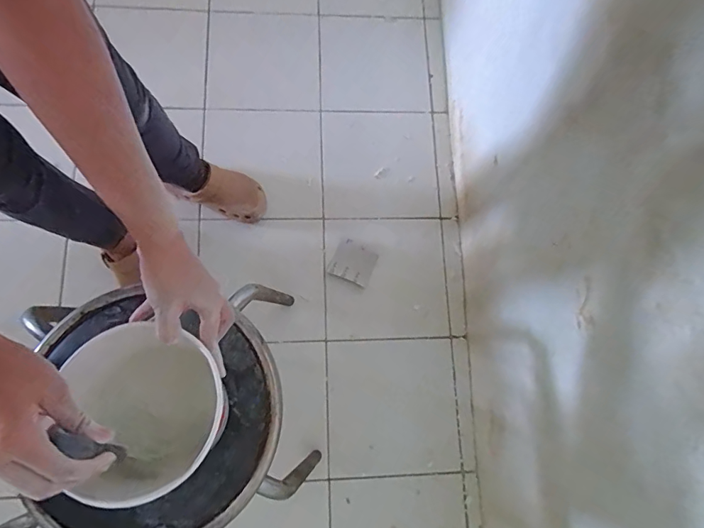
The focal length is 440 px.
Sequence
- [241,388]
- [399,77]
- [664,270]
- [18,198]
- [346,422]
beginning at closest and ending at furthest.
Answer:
[664,270] → [241,388] → [18,198] → [346,422] → [399,77]

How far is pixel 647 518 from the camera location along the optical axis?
0.510 meters

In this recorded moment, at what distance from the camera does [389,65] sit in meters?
1.343

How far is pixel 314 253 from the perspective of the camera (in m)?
1.101

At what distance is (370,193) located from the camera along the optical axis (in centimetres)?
116.0

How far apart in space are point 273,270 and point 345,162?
354 mm

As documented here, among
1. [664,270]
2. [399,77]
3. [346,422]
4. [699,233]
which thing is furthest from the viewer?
[399,77]

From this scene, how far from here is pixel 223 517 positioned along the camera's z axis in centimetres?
53.5

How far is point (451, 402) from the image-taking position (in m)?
1.060

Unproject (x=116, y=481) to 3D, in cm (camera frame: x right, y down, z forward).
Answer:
(-25.0, 23.1, 46.6)

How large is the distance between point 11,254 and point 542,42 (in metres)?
1.348

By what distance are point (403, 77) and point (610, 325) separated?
3.345 ft

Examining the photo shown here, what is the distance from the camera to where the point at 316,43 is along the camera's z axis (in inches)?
52.62

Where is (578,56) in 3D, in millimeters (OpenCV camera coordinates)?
(465, -425, 901)

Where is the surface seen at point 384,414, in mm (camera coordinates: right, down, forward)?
(76, 354, 1033)

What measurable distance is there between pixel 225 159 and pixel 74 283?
0.494 m

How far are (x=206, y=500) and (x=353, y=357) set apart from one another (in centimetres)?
55.8

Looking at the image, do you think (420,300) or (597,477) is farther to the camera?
(420,300)

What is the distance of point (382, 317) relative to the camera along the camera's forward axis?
42.72 inches

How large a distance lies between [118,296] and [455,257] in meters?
0.806

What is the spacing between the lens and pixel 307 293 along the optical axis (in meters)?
1.080

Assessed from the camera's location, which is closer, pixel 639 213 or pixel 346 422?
pixel 639 213

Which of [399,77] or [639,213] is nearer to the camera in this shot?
[639,213]
